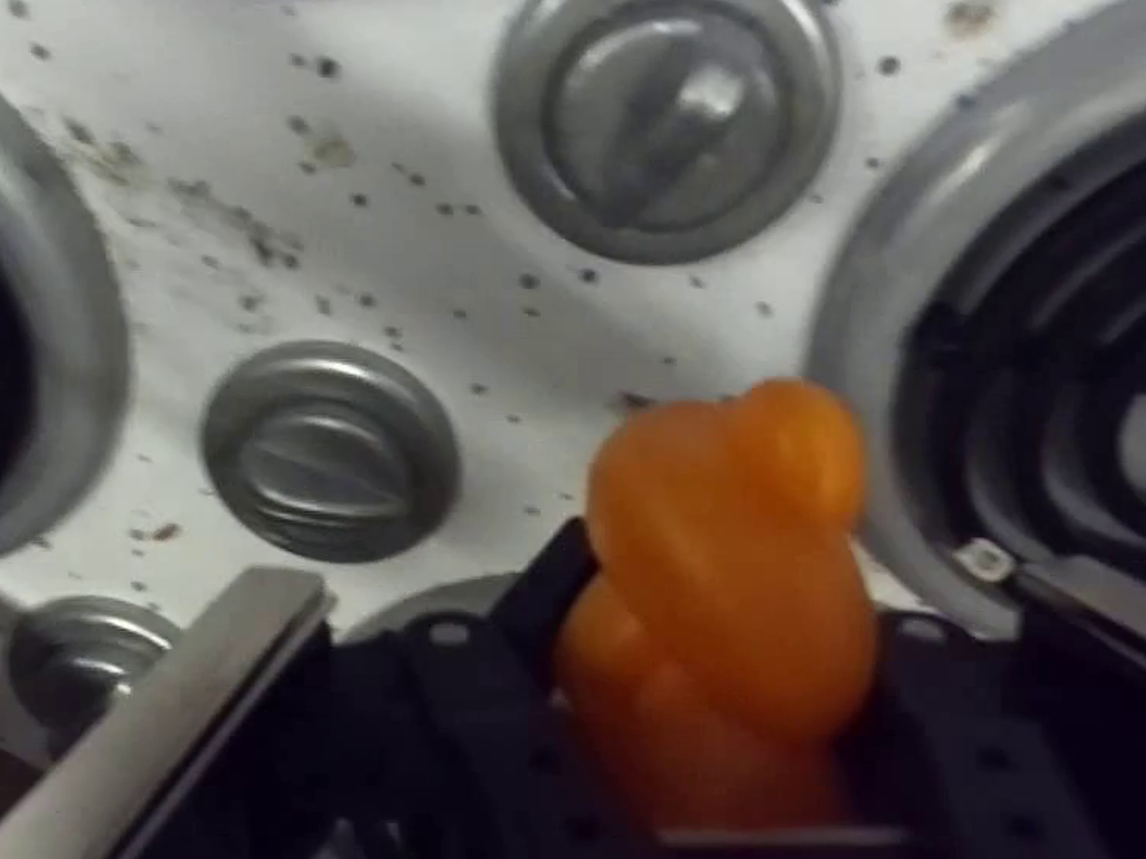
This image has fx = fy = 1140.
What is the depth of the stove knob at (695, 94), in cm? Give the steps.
Real span ≈ 5.3 cm
Edges: (497, 94), (839, 94)
Apparent span = 839 - 497 = 342 px
Depth = focal length · real span / apparent span = 1140 · 5.3 / 342 = 17.7 cm
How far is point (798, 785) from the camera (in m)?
0.113
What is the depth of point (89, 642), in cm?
27.3
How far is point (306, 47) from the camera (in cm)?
18.8
